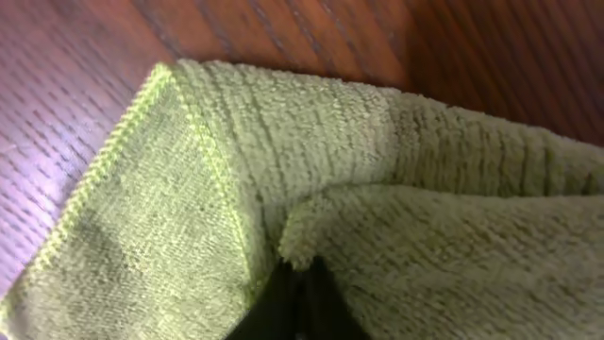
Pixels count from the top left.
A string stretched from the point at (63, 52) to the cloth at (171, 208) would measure 5 cm.
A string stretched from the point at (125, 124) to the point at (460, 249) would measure 11 cm.
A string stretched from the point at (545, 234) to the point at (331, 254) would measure 7 cm.
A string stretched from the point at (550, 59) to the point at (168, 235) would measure 15 cm.
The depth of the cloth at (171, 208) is 10 cm.
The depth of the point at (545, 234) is 9 cm.
